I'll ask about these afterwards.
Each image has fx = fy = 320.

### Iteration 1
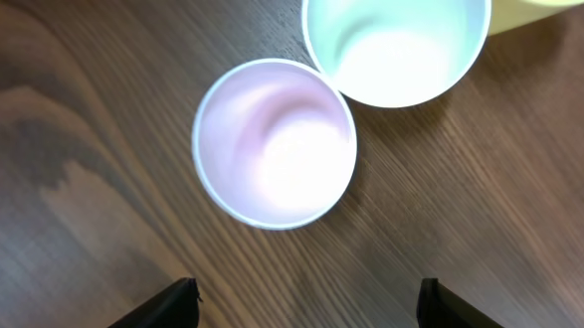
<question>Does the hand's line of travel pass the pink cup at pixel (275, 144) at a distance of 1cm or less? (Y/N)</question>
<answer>N.</answer>
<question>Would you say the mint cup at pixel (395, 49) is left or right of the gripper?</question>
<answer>right</answer>

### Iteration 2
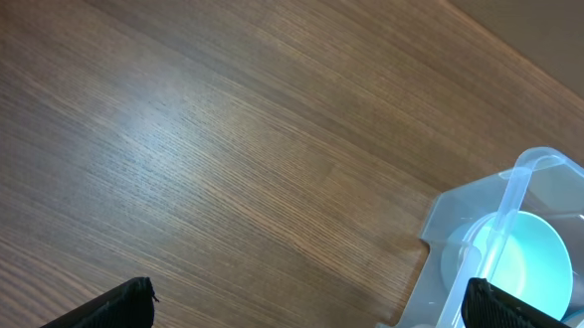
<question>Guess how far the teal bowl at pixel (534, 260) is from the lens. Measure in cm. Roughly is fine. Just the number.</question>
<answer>35</answer>
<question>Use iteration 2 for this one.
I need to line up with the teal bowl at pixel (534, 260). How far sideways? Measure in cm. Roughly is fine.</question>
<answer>right by 24</answer>
